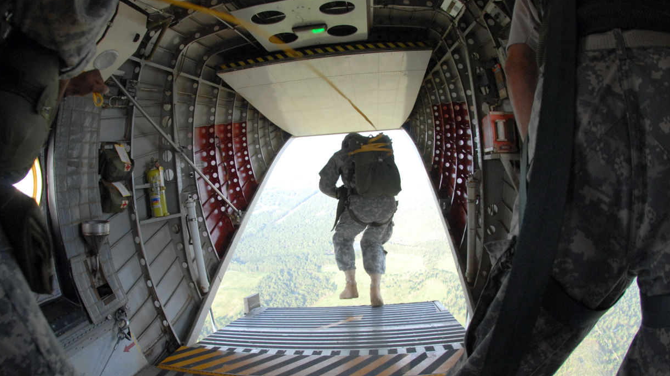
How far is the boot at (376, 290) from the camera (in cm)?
287.0
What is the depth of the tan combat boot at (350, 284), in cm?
290.0
